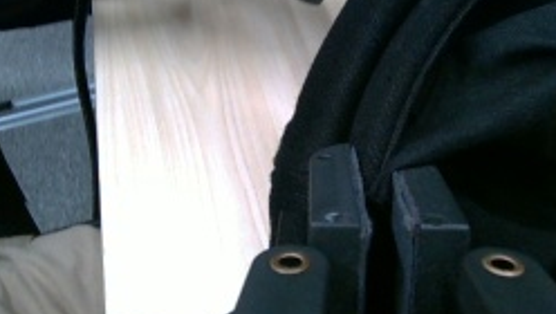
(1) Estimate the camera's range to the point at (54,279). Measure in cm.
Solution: About 36.8 centimetres
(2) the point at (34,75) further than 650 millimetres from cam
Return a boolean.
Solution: True
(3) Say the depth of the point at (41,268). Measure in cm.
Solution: About 37.4 centimetres
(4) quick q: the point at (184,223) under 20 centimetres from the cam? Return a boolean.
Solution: False
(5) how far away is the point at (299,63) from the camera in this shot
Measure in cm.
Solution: About 32.4 centimetres
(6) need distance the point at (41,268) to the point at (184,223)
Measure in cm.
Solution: About 17.0 centimetres
